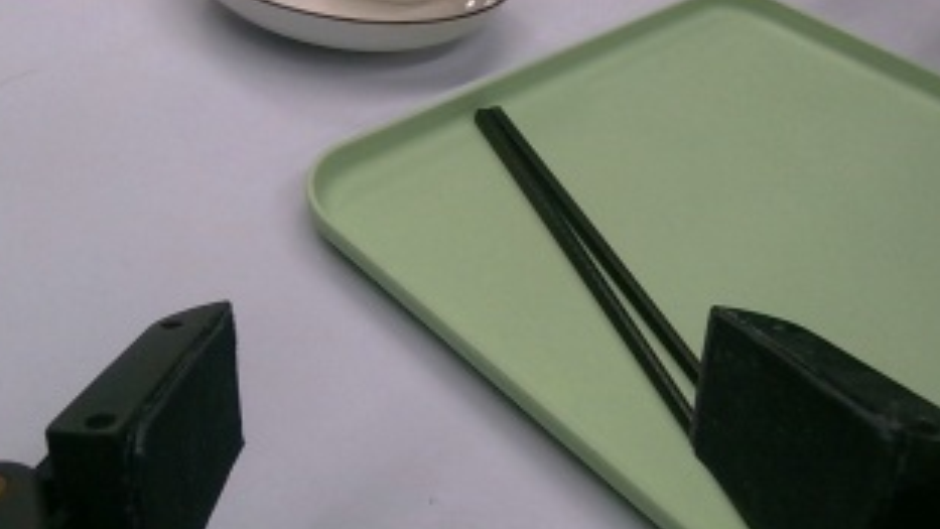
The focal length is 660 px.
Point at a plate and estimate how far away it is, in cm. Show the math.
Location: (346, 25)
Edges: (234, 12), (494, 12)
Size in the image = 494 - 234 = 260 px
True size ~ 12.4 cm
Depth = focal length * true size / size in the image = 660 * 12.4 / 260 = 31.5 cm
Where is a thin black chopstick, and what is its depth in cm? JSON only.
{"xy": [572, 231], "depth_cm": 25.5}
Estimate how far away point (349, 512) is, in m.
0.176
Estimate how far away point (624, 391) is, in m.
0.208
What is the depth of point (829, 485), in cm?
7.4
